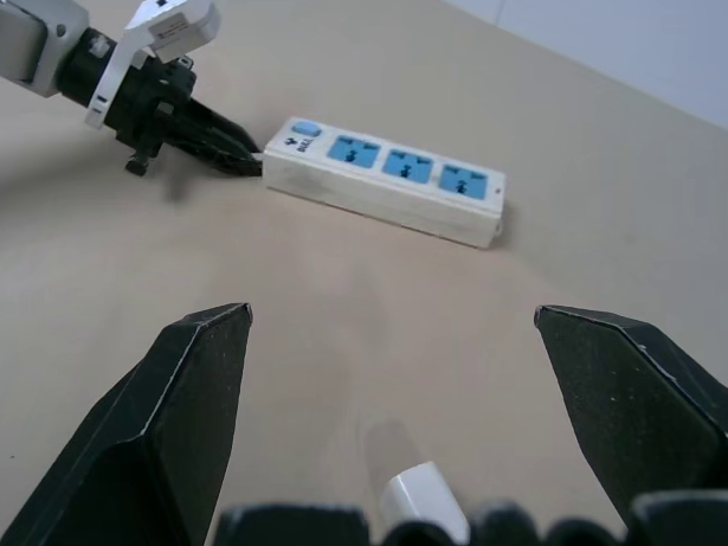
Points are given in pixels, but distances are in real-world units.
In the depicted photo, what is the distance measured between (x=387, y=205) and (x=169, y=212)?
0.153 meters

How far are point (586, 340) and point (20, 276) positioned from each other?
301 mm

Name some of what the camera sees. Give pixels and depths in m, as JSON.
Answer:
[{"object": "white charger", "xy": [417, 496], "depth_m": 0.186}, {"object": "power strip", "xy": [385, 180], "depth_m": 0.334}]

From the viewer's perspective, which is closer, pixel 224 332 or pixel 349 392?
pixel 224 332

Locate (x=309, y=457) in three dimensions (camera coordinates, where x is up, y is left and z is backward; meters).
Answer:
(-0.087, 0.026, -0.220)

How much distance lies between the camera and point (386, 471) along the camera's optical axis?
0.221 m

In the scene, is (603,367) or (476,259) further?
(476,259)

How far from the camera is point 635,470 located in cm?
7.2

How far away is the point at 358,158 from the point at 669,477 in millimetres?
310

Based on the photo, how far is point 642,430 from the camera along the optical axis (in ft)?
0.229

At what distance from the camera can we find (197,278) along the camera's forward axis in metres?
0.285

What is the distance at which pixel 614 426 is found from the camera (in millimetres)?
76

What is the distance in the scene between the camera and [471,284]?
1.037 feet

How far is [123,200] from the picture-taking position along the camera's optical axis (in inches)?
12.72

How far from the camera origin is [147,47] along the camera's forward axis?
0.291 m

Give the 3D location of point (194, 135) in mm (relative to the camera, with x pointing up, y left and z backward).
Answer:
(100, 123, -336)

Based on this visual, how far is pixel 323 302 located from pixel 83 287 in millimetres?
140

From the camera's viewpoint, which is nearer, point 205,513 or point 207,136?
point 205,513
